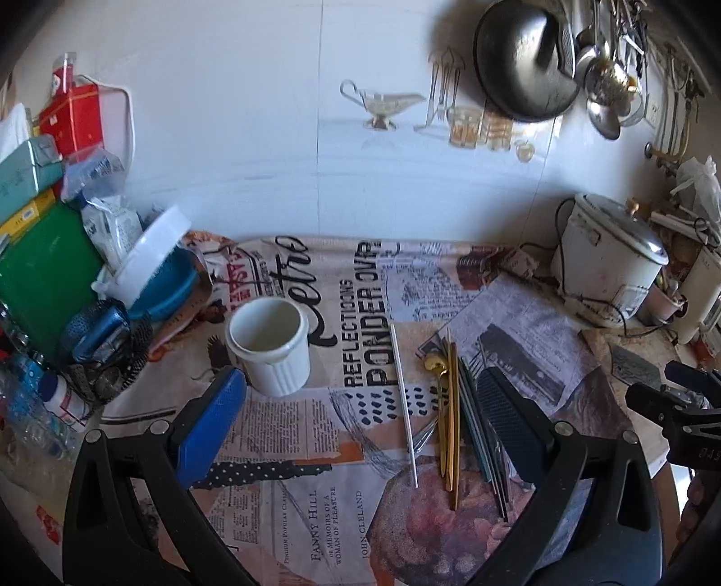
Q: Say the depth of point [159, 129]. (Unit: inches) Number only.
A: 12.3
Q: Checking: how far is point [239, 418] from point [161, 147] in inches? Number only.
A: 17.6
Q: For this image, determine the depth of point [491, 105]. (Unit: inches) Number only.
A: 13.9
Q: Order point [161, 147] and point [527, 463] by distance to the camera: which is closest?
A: point [527, 463]
